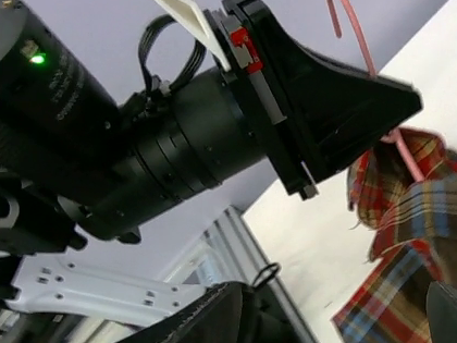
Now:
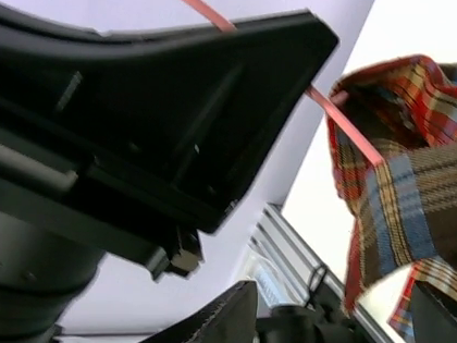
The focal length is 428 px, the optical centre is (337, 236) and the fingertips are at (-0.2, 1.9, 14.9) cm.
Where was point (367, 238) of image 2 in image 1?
[402, 218]
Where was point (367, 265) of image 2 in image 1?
[400, 231]
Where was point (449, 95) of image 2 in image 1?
[448, 166]
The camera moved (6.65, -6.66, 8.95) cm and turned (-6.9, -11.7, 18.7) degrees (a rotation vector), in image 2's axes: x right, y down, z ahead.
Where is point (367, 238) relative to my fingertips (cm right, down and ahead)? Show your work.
Match in image 1: (402, 218)
Lens distortion: small
With the camera's turn undone = (402, 218) rotated by (6.9, 11.7, -18.7) degrees = (477, 128)
Parallax in x = 477 − 367 = 110 px
Pixels from centre = 477 − 337 = 140 px
Depth = (focal length × move right − pixels from centre × move ahead) / parallax = (428 × 6.65 − 140 × 8.95) / 110 = (2846.2 − 1253) / 110 = 1593.2 / 110 = 14.5 cm
Right of the camera = (x − centre x) × depth / focal length = (367 − 337) × 14.5 / 428 = 1.0 cm
Down from the camera = (y − centre y) × depth / focal length = (238 − 236) × 14.5 / 428 = 0.1 cm
From the fingertips = (right, down, depth) − fingertips = (1.0, 0.1, 14.5) − (-0.2, 1.9, 14.9) = (1.2, -1.8, -0.4) cm
Between the fingers? maybe
